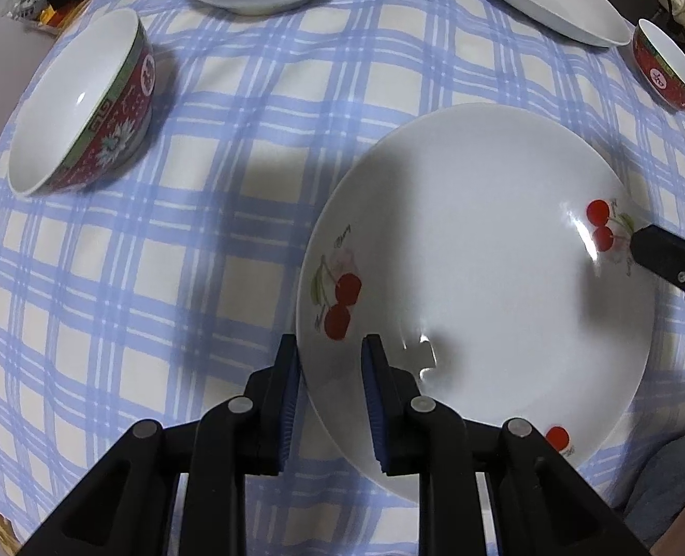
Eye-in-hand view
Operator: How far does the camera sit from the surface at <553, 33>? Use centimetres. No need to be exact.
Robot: 16 centimetres
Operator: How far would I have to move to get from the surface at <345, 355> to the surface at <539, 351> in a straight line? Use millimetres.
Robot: 101 millimetres
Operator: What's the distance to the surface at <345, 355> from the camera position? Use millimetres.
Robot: 129 millimetres
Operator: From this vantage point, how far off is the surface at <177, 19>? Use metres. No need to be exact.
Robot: 0.15 metres
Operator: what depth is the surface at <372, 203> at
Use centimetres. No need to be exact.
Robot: 13 centimetres
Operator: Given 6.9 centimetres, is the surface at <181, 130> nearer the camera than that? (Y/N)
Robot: N
